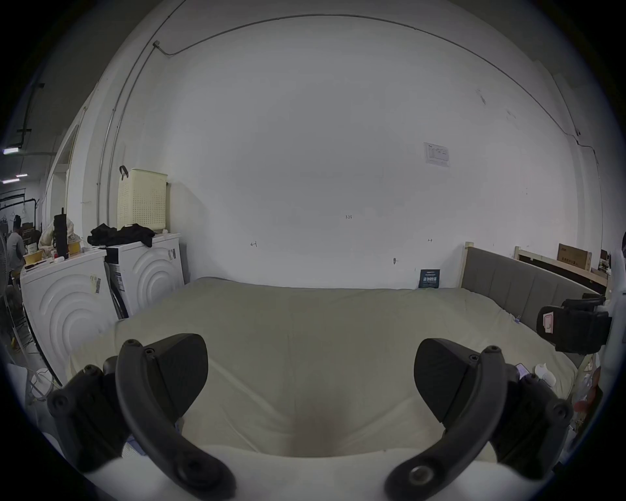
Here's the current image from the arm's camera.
**From this vantage point, how far off is pixel column 372, row 401, in cm?**
36.0

**Estimate depth: pixel column 439, row 279. [cm]**
118.1

**the camera and pixel column 365, row 249 more than 300 centimetres apart?**
No

**please estimate depth for pixel column 272, row 280
[cm]**
126.7

**How far into the scene is pixel column 222, row 206, counting from the camera, in cm?**
120.8

